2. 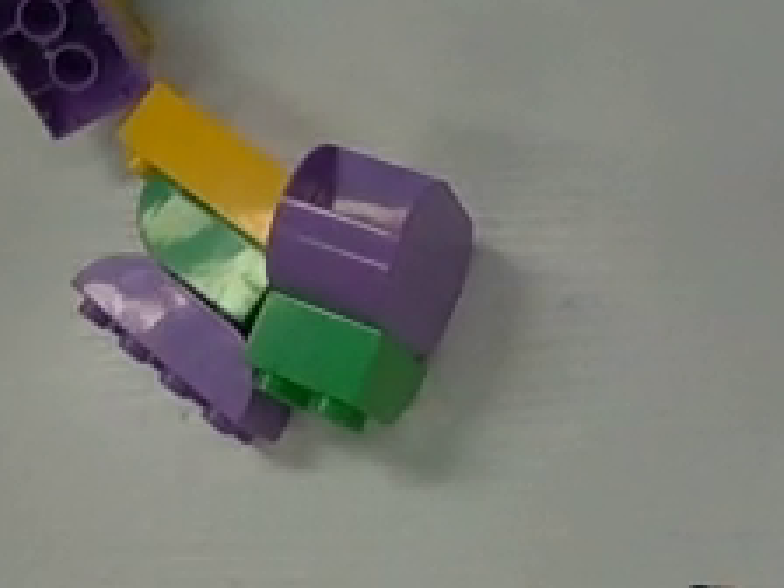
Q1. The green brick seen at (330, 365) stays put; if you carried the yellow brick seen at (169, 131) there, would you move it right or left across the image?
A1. Right

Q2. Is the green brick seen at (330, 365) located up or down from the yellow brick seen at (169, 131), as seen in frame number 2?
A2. Down

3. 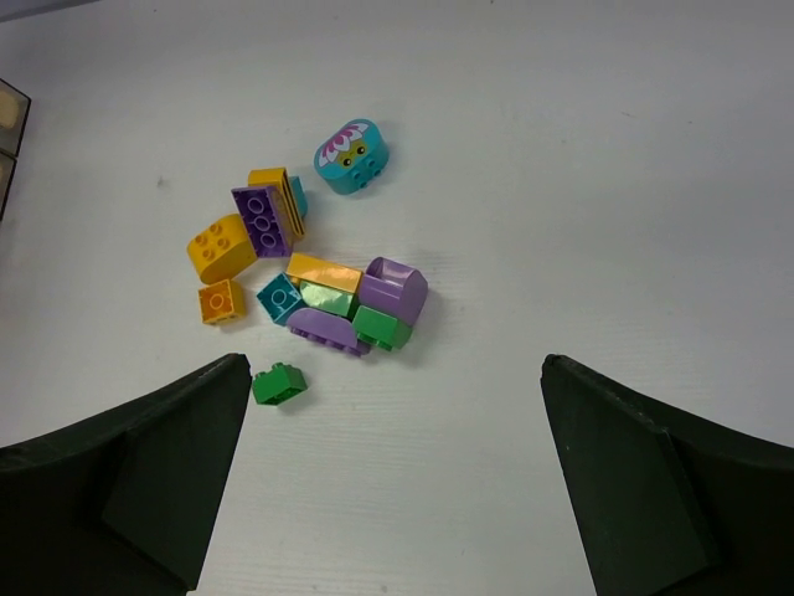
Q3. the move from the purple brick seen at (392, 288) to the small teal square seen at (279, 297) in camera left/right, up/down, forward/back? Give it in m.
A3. Left: 0.095m, down: 0.006m, forward: 0.072m

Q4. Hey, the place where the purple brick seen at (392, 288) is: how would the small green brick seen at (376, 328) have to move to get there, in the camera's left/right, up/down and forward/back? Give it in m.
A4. Right: 0.011m, up: 0.028m, back: 0.012m

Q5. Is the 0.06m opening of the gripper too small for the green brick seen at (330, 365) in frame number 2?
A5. No

